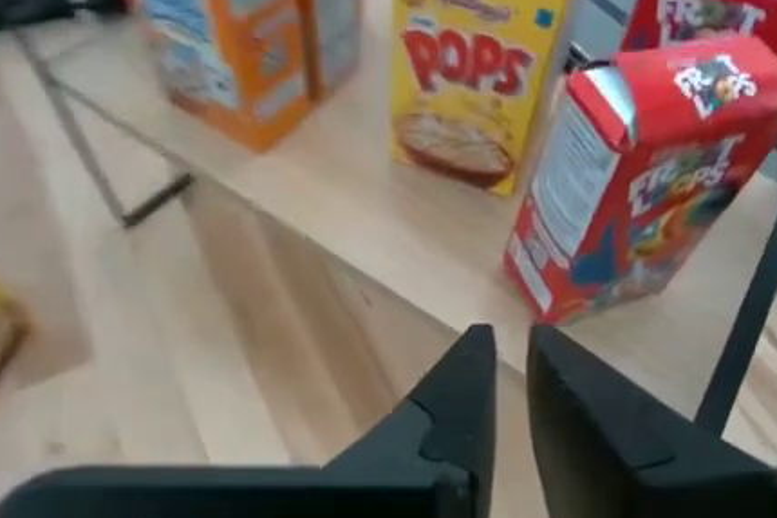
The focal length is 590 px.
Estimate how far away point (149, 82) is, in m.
0.346
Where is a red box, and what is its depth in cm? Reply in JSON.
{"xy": [676, 114], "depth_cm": 18.6}
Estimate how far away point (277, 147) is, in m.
0.325
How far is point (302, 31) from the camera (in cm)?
30.6
